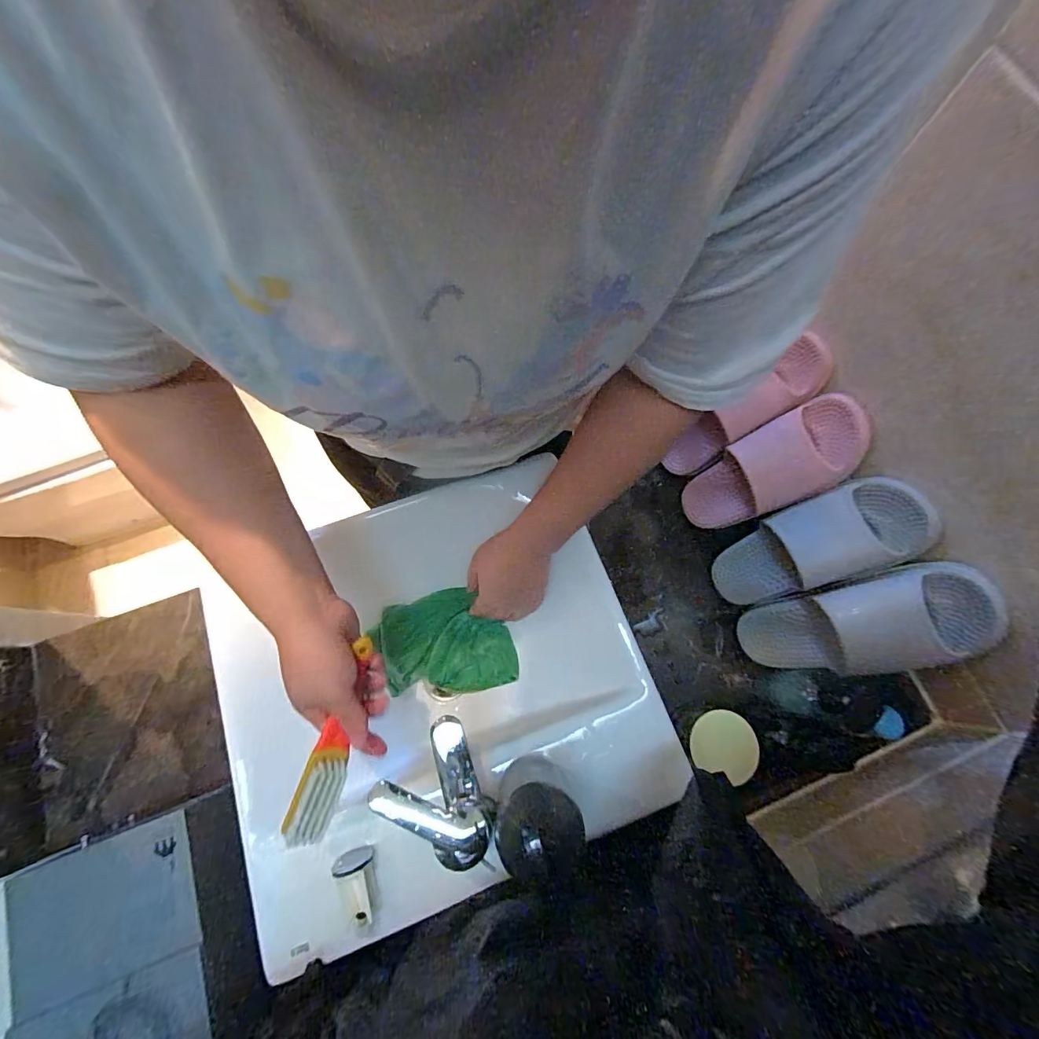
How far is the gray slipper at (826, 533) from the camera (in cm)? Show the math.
Opposite edges: (711, 577), (932, 505)
Real span across the view ≈ 29.1 cm
Span in the image = √((932 - 711)² + (577 - 505)²) = 232 px
Focal length ≈ 440 px
Depth = focal length · real span / span in the image = 440 · 29.1 / 232 = 55.2 cm
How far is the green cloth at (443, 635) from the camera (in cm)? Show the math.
Opposite edges: (372, 642), (513, 642)
Real span across the view ≈ 19.1 cm
Span in the image = 513 - 372 = 141 px
Depth = focal length · real span / span in the image = 440 · 19.1 / 141 = 59.6 cm
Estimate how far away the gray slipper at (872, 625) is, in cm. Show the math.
Opposite edges: (744, 653), (1004, 600)
Real span across the view ≈ 31.8 cm
Span in the image = √((1004 - 744)² + (653 - 600)²) = 265 px
Depth = focal length · real span / span in the image = 440 · 31.8 / 265 = 52.8 cm
